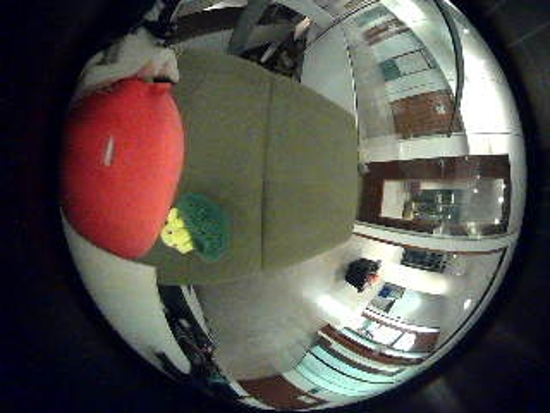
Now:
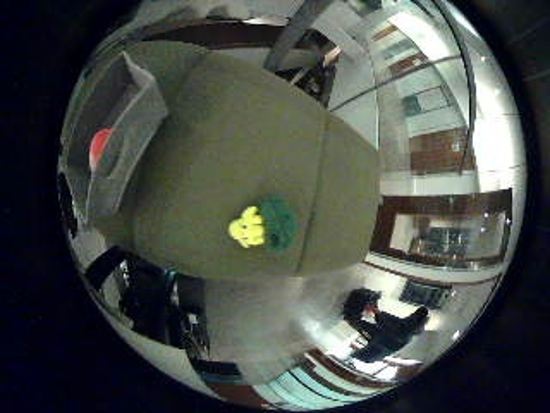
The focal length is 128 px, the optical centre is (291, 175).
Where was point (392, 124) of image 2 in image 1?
[371, 90]
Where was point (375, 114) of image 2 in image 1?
[351, 81]
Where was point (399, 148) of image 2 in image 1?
[380, 113]
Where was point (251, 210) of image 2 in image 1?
[173, 212]
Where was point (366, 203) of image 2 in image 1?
[343, 176]
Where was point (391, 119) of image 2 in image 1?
[369, 85]
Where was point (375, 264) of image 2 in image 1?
[367, 235]
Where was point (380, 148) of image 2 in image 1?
[359, 114]
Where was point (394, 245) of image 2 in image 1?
[385, 213]
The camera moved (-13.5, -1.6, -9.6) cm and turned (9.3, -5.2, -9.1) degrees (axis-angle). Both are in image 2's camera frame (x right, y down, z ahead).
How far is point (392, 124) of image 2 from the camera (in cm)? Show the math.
Same point in image 1: (371, 90)
Lens distortion: too large to triangulate
Estimated depth: about 171.3 cm
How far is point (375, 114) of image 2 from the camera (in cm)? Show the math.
Same point in image 1: (351, 81)
Lens distortion: too large to triangulate
Estimated depth: about 205.9 cm
